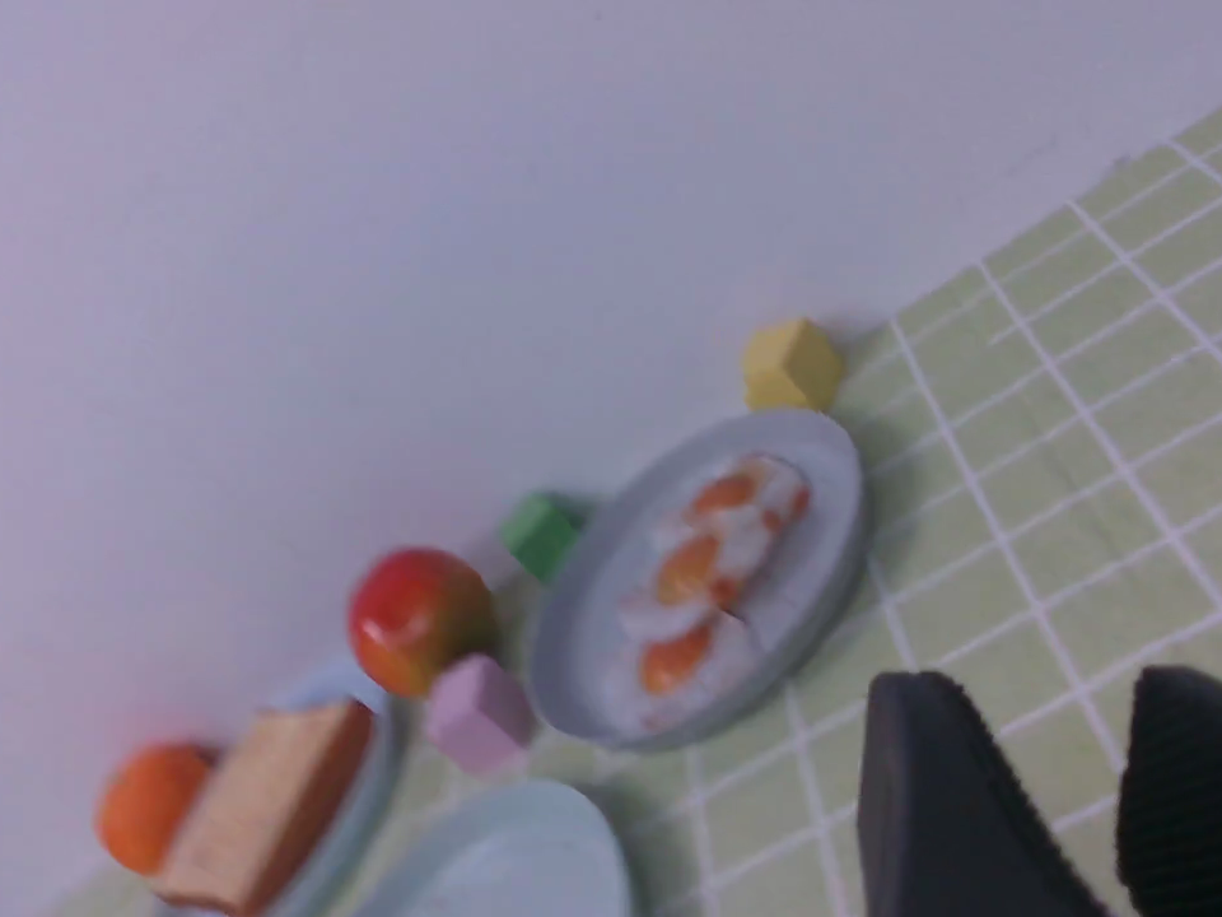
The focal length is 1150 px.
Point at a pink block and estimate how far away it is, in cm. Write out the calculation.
Location: (481, 717)
Opposite edges: (447, 756), (513, 678)
Apparent size = sqrt((513 - 447)^2 + (756 - 678)^2) = 102 px
True size ≈ 5.1 cm
Depth = focal length * true size / apparent size = 1150 * 5.1 / 102 = 57.5 cm
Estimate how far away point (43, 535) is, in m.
0.67
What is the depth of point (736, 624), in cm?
47.5
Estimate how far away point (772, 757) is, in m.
0.42
